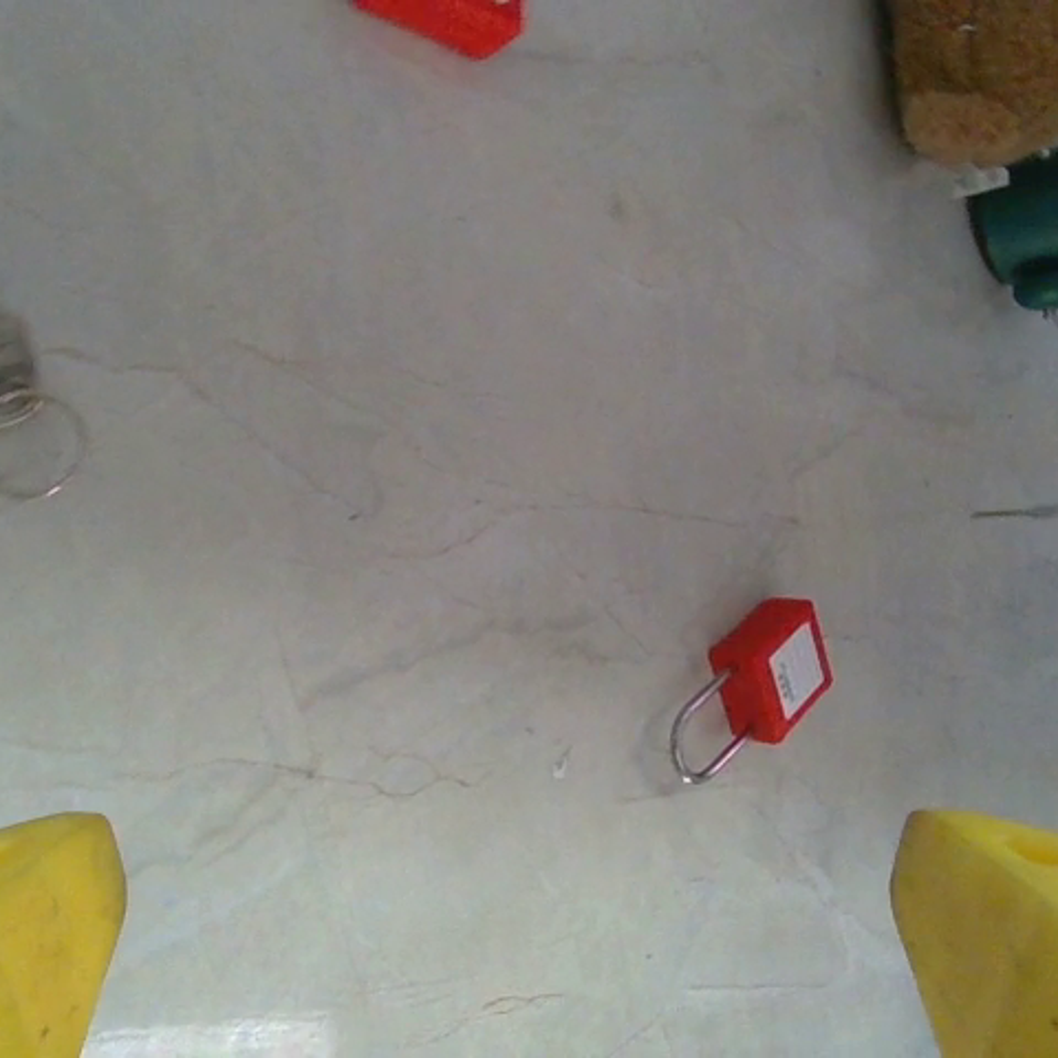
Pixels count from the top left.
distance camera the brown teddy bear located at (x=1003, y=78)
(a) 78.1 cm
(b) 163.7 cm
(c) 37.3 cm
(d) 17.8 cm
c
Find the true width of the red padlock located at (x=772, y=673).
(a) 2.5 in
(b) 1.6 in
b
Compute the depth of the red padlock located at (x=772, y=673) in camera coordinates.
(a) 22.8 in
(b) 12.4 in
b
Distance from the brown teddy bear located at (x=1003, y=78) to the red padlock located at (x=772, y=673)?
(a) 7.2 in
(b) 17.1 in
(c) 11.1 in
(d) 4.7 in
c
